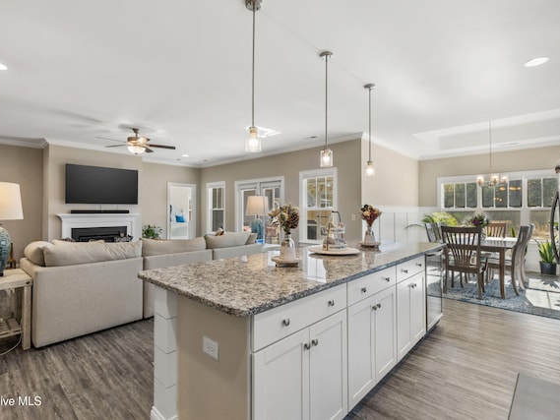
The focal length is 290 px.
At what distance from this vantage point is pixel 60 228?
227 inches

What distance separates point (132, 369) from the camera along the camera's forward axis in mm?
2385

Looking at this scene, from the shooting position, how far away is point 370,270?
2.00 metres

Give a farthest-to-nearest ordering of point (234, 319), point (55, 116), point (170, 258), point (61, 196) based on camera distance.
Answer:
1. point (61, 196)
2. point (55, 116)
3. point (170, 258)
4. point (234, 319)

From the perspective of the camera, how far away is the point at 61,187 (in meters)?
5.81

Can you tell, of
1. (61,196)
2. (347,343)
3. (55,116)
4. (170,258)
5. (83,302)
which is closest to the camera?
(347,343)

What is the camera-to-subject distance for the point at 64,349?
270cm

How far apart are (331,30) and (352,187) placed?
3.39m

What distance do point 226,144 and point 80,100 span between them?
289 centimetres

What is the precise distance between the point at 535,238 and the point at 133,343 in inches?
301

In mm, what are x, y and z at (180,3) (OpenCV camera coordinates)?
(-697, -1444, 2028)

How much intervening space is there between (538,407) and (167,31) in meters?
3.65

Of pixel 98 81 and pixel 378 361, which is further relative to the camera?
pixel 98 81

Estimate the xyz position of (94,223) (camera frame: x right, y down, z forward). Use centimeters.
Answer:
(-398, 30, 615)

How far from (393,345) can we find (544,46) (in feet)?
9.44

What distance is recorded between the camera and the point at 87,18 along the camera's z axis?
2156mm

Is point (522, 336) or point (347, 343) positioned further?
point (522, 336)

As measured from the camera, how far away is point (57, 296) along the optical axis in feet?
9.08

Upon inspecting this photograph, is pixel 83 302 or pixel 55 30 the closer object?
pixel 55 30

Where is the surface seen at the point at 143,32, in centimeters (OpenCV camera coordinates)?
(-112, -145, 236)

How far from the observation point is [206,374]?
4.93 ft

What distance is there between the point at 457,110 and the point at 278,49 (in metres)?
3.06

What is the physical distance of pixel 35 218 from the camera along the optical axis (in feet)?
19.8
